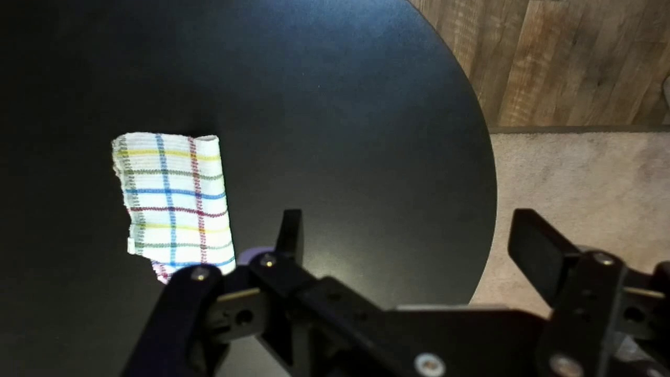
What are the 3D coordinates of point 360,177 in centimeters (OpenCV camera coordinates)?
(3.6, -1.8, 57.9)

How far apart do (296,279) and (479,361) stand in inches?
1.91

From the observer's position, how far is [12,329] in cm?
59.7

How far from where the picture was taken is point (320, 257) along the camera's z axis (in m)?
0.637

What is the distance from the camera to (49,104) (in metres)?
0.458

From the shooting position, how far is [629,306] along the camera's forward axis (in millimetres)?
114

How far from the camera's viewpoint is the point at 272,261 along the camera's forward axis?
11.5cm

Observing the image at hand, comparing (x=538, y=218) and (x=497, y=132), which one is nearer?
(x=538, y=218)

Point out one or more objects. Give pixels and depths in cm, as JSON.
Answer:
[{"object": "round black bench", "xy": [366, 156], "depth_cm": 56.5}, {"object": "white towel", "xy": [176, 201], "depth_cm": 53.0}]

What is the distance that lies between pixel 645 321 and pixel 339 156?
460 mm

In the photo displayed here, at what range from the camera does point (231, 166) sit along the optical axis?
534 millimetres

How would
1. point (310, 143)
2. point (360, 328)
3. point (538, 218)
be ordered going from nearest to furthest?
1. point (360, 328)
2. point (538, 218)
3. point (310, 143)

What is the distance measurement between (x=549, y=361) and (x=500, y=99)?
5.430 feet

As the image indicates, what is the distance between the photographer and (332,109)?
0.521 m

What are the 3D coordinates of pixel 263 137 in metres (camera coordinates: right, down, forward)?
(-0.100, -0.070, 0.524)

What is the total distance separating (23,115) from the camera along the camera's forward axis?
459mm

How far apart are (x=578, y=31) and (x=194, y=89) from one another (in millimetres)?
1550

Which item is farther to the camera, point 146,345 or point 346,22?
point 346,22
